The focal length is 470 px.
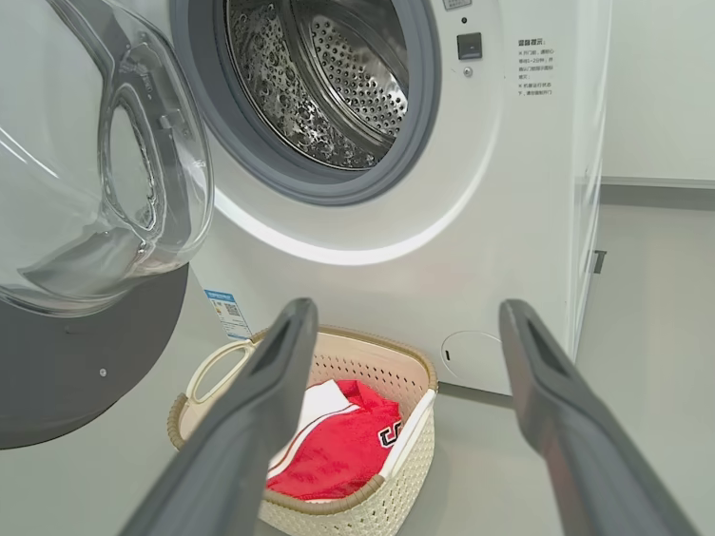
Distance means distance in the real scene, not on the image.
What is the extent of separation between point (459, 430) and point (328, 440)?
0.669 ft

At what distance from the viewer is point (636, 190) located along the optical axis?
1.14m

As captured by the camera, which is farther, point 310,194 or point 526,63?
point 310,194

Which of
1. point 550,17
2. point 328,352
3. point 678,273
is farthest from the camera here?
point 678,273

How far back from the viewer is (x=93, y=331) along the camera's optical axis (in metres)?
0.41

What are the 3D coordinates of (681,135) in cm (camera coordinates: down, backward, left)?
(-27.4, -92.1, -66.2)

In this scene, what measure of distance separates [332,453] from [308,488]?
4.6 centimetres

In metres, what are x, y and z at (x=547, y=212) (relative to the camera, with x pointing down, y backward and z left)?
(-0.057, -0.469, -0.193)

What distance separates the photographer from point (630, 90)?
3.037 ft

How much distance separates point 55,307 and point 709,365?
80.7cm

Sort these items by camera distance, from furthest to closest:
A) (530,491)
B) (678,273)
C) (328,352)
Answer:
(678,273)
(328,352)
(530,491)

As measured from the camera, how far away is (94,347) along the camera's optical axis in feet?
1.33

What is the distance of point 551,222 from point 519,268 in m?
0.07

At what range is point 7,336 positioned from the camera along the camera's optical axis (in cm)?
34.5

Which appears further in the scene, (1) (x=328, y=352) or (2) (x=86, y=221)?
(1) (x=328, y=352)

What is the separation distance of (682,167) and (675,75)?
0.19 meters

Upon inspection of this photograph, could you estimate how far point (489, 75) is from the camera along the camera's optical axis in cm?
44.6

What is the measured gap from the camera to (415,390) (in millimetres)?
577

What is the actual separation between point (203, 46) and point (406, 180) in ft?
0.94

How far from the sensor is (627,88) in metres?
0.93

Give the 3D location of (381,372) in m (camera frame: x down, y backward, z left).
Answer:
(0.142, -0.618, -0.032)

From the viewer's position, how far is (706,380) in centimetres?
61.3
